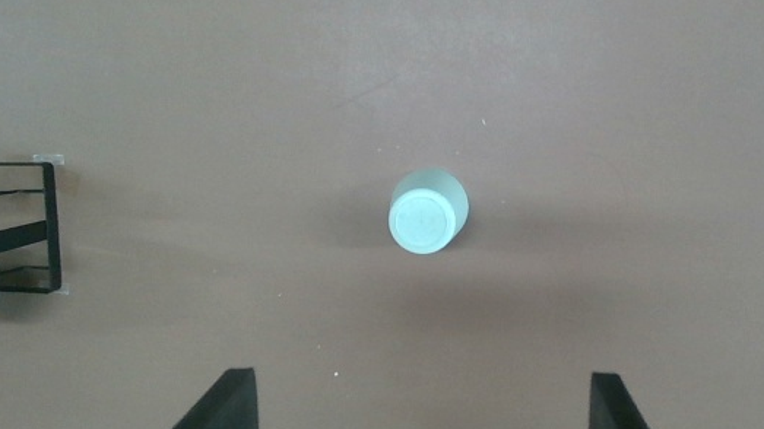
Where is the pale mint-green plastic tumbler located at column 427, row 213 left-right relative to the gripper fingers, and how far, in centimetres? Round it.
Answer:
Left 2 cm.
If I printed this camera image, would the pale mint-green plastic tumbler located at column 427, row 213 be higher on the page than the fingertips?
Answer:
Yes.
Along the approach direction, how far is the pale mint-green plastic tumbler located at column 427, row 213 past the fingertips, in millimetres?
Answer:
316 mm.
